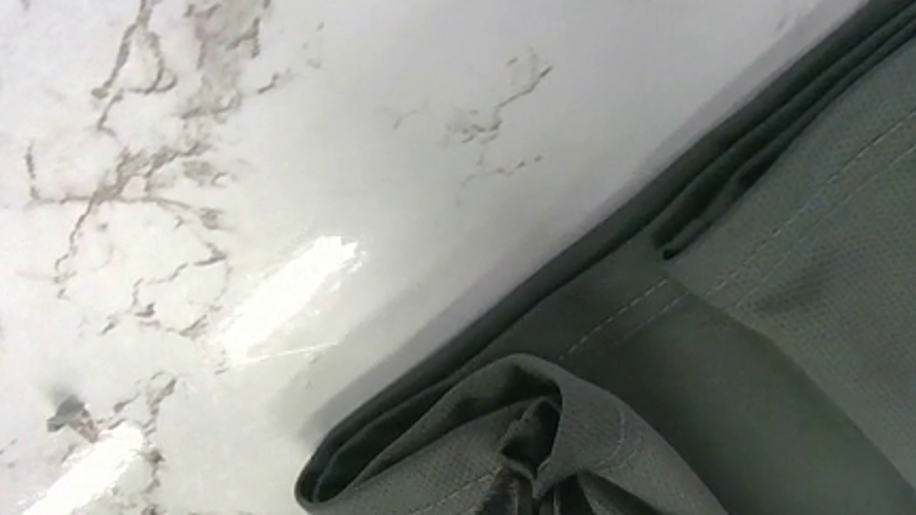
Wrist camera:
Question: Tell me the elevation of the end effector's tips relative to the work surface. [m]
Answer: 0.031

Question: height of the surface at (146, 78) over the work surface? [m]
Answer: 0.000

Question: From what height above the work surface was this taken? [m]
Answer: 0.134

